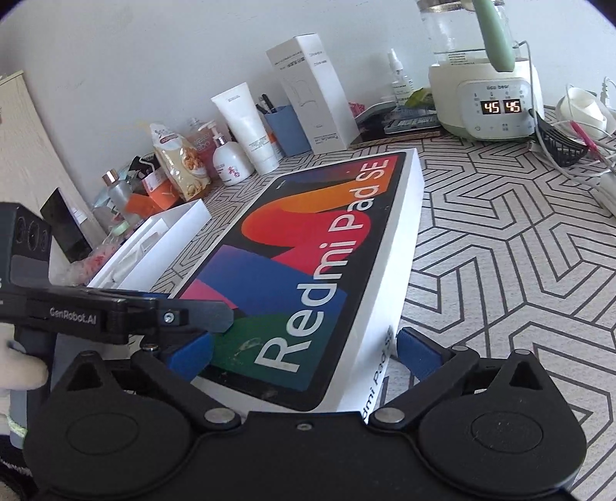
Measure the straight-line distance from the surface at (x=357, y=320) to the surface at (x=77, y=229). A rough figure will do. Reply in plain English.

Around 31 inches, point to point.

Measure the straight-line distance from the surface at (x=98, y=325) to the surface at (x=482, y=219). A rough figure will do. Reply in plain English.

Around 10 inches, point to point.

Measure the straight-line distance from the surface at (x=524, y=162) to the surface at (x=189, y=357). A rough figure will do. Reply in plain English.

Around 14 inches, point to point.

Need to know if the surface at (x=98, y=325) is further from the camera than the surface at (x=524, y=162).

no

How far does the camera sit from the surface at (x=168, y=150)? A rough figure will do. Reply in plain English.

The depth is 19 inches.

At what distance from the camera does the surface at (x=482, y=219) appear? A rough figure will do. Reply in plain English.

Somewhere near 8 inches.

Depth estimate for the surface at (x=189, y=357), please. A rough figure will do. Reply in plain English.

4 inches or so.

